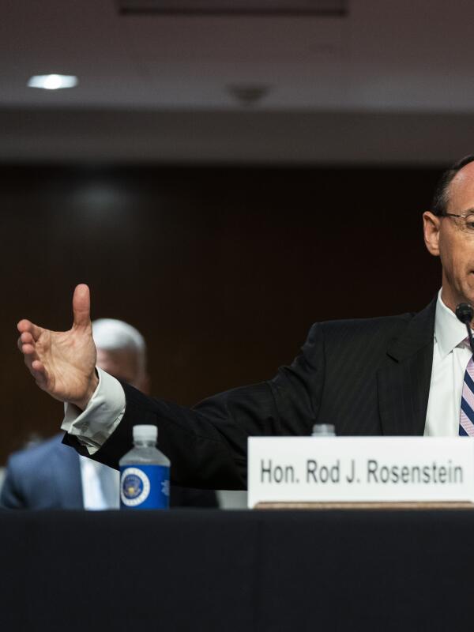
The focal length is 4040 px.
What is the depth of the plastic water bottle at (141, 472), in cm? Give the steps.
Opposite edges: (144, 424), (144, 509)
Physical size: about 11.1 cm
Apparent size = 509 - 424 = 85 px
Depth = focal length * physical size / apparent size = 4040 * 11.1 / 85 = 527.6 cm
